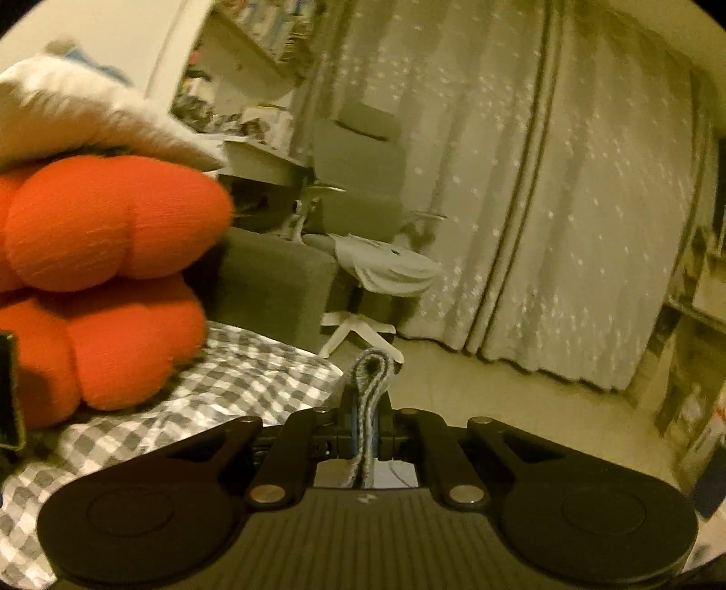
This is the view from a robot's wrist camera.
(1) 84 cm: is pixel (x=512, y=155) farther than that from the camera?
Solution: Yes
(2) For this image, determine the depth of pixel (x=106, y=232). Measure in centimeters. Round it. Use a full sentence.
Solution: From the viewpoint of this photo, pixel (x=106, y=232) is 20 cm away.
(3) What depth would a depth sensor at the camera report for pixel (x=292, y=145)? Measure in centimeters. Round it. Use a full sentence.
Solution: Looking through the camera, pixel (x=292, y=145) is about 167 cm away.
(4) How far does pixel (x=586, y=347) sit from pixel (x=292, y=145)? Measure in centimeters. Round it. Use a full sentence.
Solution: The Euclidean distance from pixel (x=292, y=145) to pixel (x=586, y=347) measures 205 cm.
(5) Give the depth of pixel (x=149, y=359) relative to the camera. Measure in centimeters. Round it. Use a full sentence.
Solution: The camera's distance to pixel (x=149, y=359) comes out to 27 cm.
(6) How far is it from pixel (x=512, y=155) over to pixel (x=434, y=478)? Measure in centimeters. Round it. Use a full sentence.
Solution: The vector from pixel (x=512, y=155) to pixel (x=434, y=478) has a length of 182 cm.
